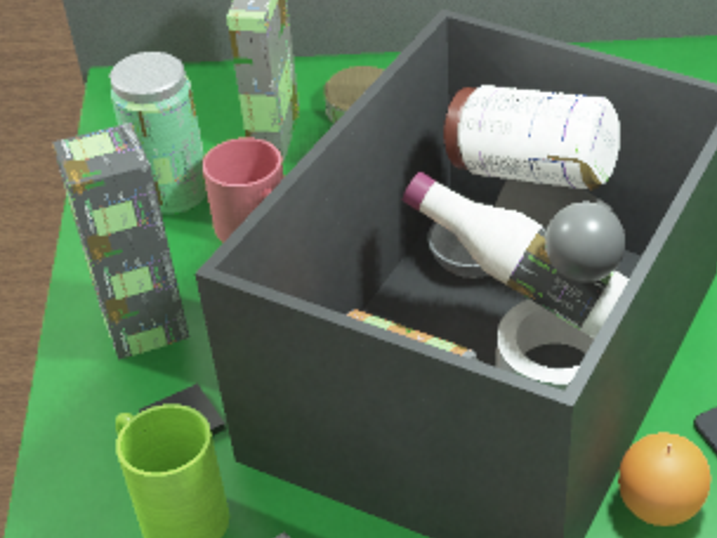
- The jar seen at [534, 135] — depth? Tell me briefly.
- Estimated at 111 cm.
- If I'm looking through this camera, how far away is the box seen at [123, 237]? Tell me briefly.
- About 113 cm from the camera.
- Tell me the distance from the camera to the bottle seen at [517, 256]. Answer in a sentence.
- I'd say 109 cm.
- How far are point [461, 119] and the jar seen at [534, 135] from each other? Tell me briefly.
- Around 8 cm, point to point.
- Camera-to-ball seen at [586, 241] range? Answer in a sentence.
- It's 103 cm away.
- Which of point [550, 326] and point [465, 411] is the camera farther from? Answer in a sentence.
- Point [550, 326], it's more distant.
